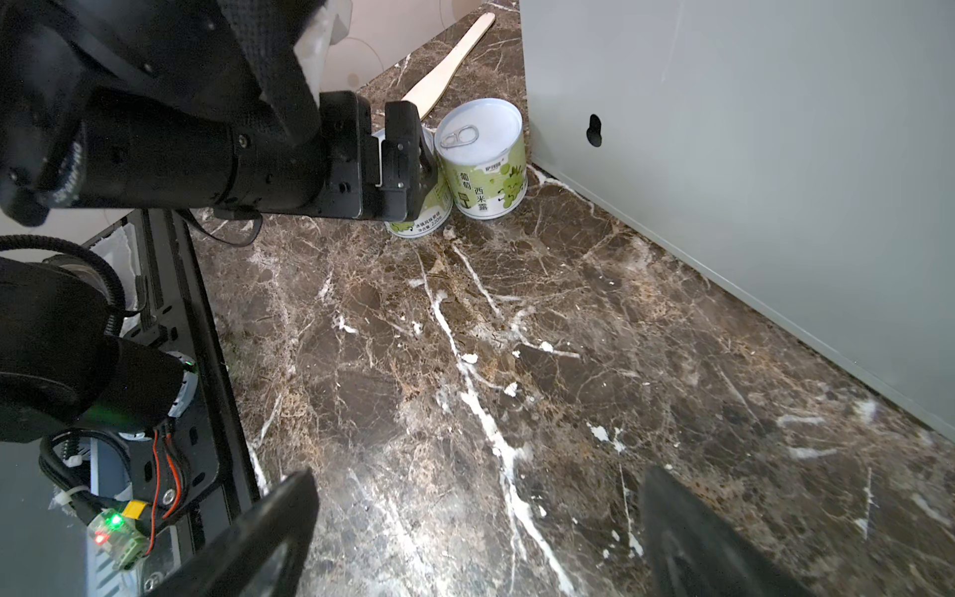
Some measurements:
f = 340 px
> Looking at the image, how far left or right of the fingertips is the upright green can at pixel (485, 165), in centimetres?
Right: 1.0 cm.
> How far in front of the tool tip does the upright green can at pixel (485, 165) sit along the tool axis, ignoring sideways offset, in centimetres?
21.8 cm.
